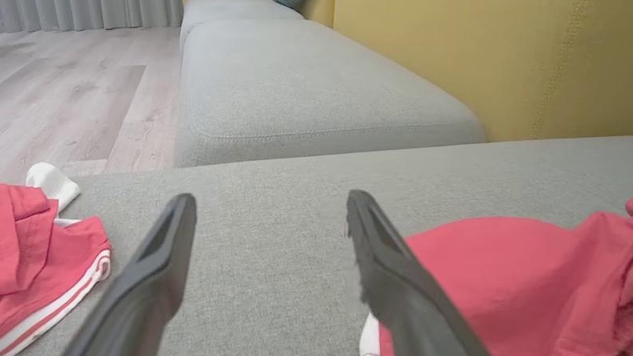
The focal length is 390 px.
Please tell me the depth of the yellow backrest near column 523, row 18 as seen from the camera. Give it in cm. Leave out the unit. 70.3
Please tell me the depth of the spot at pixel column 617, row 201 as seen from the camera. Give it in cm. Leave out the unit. 41.1
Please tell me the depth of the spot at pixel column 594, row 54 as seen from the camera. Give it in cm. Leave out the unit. 65.3
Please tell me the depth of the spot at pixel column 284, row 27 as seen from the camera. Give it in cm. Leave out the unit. 131.9
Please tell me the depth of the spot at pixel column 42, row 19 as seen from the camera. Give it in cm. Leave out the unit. 305.5
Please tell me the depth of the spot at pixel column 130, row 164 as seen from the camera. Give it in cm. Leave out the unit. 117.6
